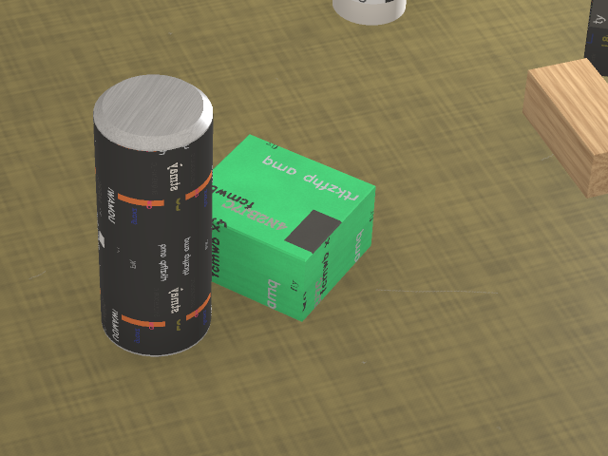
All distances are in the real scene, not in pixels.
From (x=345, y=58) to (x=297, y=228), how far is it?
20.2cm

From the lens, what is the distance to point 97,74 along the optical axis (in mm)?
1124

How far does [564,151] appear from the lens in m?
1.070

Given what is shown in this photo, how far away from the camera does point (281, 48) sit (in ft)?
3.769

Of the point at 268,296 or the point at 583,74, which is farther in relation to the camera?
the point at 583,74

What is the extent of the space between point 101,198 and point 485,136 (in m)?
0.272

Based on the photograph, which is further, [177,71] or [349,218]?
[177,71]

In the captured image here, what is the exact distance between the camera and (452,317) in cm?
98.5

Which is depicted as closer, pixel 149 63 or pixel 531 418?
pixel 531 418

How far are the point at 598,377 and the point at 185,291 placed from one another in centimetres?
20.2

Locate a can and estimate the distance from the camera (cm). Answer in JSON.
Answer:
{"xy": [154, 213], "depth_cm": 89.2}

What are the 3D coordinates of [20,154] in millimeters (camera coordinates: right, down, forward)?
(-151, -39, 1068)

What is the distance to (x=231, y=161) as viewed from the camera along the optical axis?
1006mm

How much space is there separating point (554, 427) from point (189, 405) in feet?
0.558

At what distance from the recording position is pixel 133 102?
0.887 metres

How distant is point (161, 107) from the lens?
885mm

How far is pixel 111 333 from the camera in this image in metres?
0.954

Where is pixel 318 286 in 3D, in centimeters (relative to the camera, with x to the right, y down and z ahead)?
(0.7, 2.9, 97.9)
